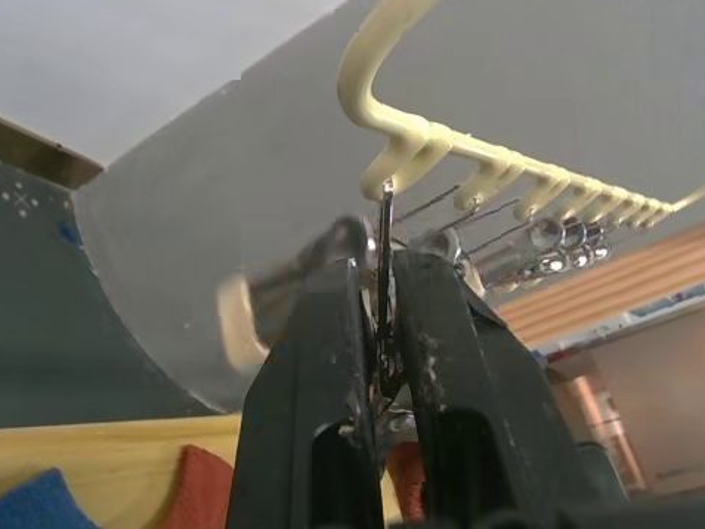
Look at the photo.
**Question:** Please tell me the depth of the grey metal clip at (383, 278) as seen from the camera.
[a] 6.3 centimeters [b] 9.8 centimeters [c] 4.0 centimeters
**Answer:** b

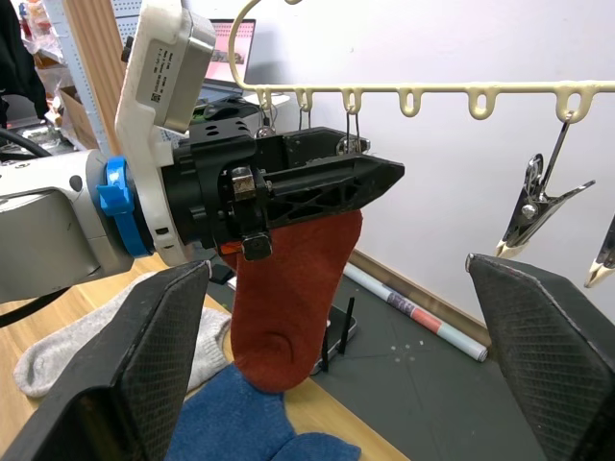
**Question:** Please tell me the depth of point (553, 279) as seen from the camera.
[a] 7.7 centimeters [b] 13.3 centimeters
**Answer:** a

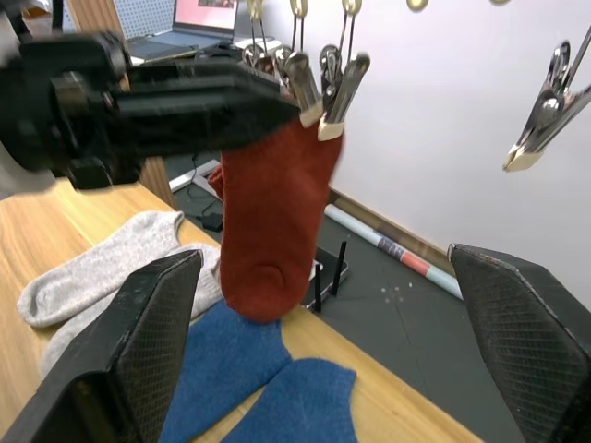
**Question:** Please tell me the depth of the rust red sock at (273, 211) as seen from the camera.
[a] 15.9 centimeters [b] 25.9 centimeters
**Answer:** b

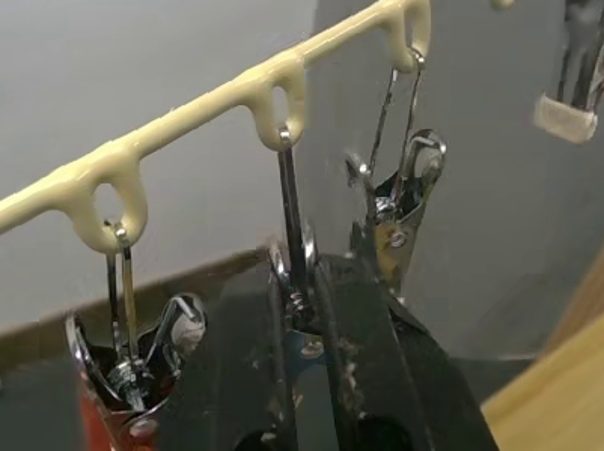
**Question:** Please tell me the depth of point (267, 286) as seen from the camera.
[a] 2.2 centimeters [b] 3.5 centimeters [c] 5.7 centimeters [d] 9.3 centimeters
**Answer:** d

